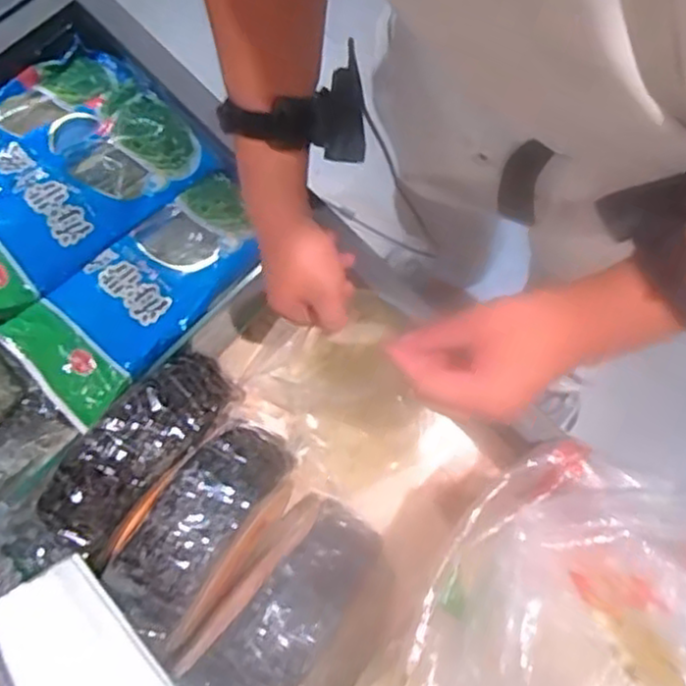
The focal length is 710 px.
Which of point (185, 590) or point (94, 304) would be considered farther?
point (94, 304)

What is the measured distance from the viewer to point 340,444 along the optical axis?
0.78 metres

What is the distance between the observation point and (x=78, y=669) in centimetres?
65.7

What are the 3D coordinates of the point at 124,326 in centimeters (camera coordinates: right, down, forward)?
(-20.0, -2.3, 68.7)

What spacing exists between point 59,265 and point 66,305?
4.2cm

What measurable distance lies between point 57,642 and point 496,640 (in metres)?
0.36

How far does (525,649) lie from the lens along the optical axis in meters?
0.46

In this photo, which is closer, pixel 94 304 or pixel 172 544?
pixel 172 544

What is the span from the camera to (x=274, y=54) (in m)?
0.44

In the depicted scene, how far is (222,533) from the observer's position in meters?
0.63

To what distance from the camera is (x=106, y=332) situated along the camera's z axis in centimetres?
68.3

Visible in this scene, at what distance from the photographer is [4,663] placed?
64.8 cm

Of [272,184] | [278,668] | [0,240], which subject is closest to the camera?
[272,184]

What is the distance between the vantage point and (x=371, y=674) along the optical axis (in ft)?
2.13

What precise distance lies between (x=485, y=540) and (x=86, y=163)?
0.52 m

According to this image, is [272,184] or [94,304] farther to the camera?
[94,304]

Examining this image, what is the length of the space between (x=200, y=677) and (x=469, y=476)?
0.33m

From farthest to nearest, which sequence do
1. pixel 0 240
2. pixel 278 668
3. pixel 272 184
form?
pixel 0 240 > pixel 278 668 > pixel 272 184

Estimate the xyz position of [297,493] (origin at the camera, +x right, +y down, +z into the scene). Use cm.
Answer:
(-4.4, 14.9, 81.6)

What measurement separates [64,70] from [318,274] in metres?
0.45

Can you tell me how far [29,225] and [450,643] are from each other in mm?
517

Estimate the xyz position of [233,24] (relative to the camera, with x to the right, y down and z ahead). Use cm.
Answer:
(-6.9, -20.0, 41.7)

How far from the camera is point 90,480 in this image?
2.077 ft
